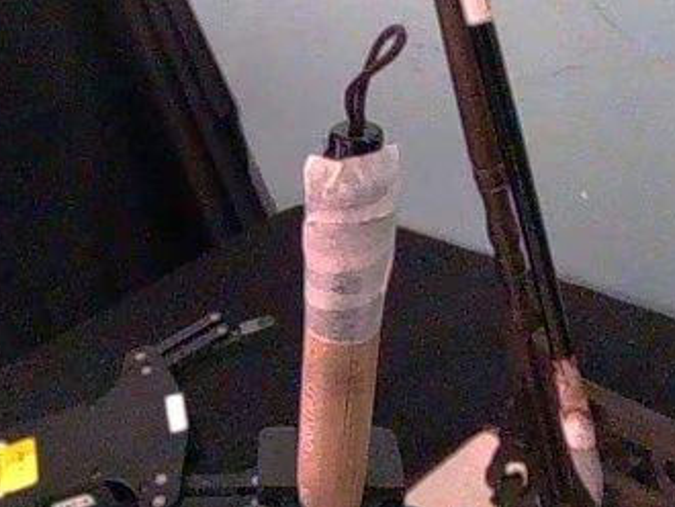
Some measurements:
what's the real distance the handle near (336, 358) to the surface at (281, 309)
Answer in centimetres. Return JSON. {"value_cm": 58.9}
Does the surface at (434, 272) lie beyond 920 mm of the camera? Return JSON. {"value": false}
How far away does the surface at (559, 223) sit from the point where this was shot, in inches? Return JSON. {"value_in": 23.0}
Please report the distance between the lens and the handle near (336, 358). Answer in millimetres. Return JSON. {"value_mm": 123}
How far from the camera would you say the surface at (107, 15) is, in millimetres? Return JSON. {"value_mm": 893}
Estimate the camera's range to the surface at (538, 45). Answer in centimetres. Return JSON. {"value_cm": 50.5}
